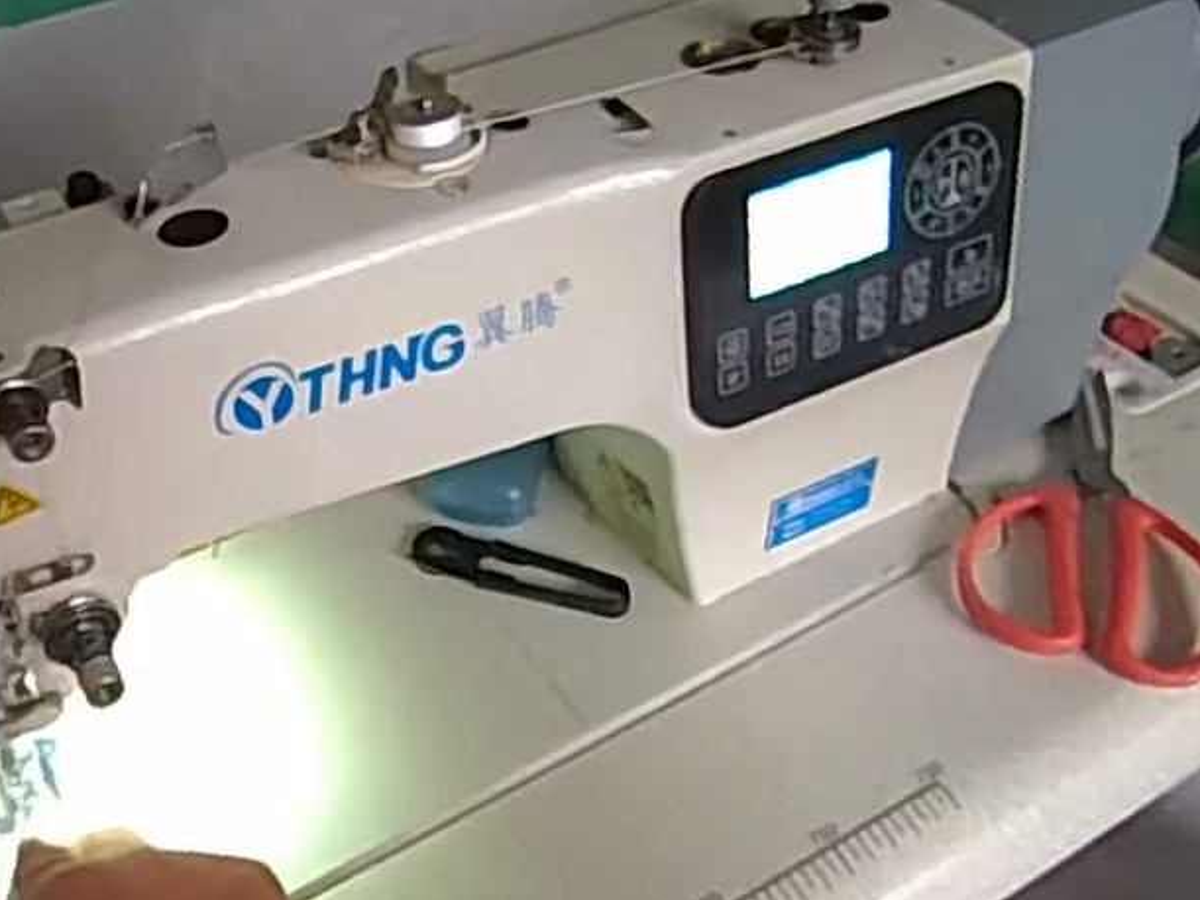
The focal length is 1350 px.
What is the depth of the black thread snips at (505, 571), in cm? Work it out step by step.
Opposite edges: (409, 544), (631, 599)
True span ≈ 9.9 cm
Span in the image = √((631 - 409)² + (599 - 544)²) = 229 px
Depth = focal length · true span / span in the image = 1350 · 9.9 / 229 = 58.4 cm
